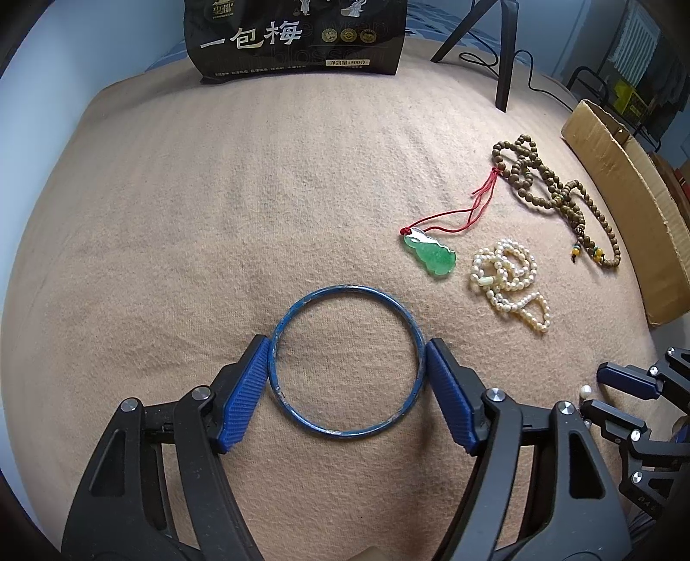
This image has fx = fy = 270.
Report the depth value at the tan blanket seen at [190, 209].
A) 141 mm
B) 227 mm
A
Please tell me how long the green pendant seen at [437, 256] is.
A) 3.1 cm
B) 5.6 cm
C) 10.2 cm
A
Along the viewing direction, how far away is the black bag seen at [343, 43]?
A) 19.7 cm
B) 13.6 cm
A
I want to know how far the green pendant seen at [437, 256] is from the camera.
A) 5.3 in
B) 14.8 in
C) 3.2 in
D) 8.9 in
A
